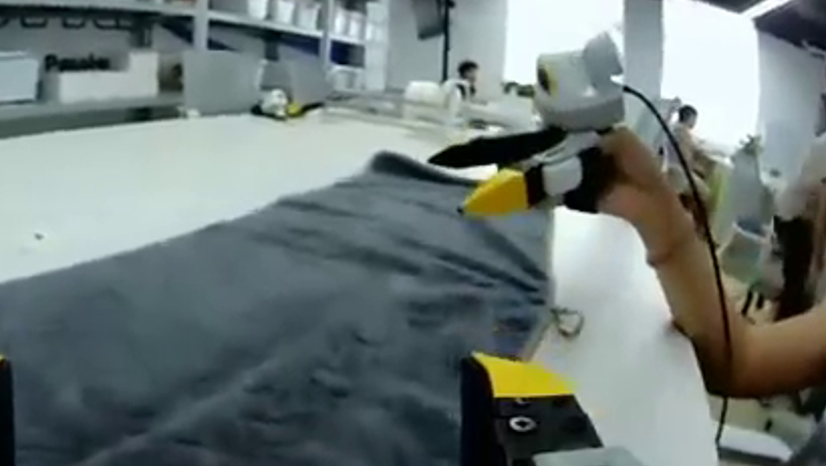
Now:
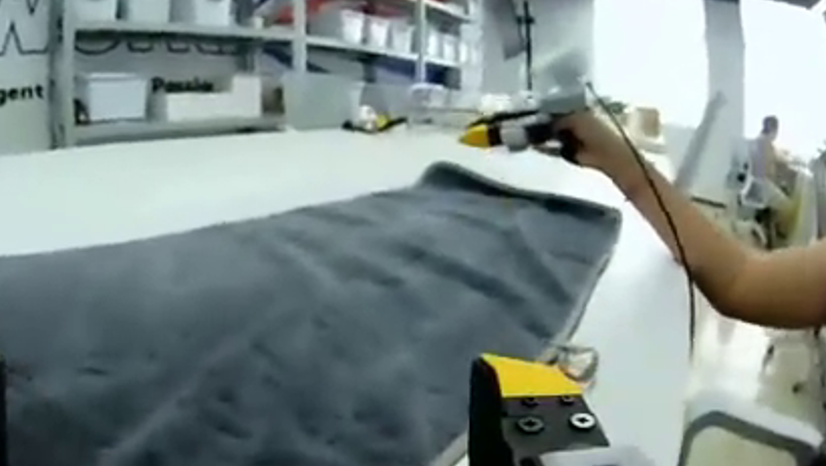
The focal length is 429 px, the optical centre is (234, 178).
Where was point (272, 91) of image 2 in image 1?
[171, 69]
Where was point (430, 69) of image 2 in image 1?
[334, 47]
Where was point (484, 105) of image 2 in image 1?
[411, 92]
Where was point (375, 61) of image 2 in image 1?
[279, 38]
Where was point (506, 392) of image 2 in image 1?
on the gripper
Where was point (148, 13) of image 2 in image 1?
out of view
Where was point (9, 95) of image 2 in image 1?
out of view
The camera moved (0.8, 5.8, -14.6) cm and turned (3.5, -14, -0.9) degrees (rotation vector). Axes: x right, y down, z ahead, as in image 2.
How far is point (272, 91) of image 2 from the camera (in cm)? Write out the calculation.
Match in image 1: (171, 69)
Lens distortion: small
Without the rotation = (171, 69) rotated by (-3.5, 14, 0.9) degrees = (278, 97)
Shift in x = 278 - 272 = 6 px, too small to triangulate
Depth by eye: about 315.0 cm
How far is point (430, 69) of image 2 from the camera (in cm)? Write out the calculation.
Match in image 1: (334, 47)
Lens distortion: too large to triangulate
Depth by eye: about 456.4 cm
